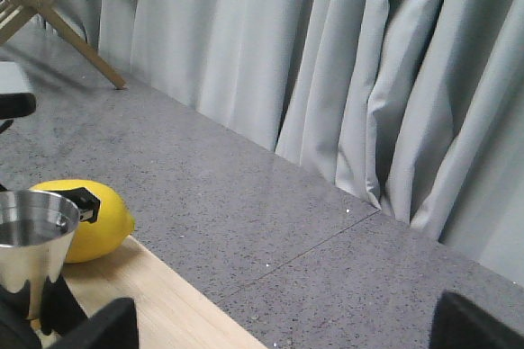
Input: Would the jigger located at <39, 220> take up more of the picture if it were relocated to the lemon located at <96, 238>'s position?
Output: No.
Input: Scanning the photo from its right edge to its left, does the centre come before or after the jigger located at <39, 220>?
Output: Before.
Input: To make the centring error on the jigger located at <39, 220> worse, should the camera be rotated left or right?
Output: Right.
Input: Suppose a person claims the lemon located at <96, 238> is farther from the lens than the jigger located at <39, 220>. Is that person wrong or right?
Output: Right.
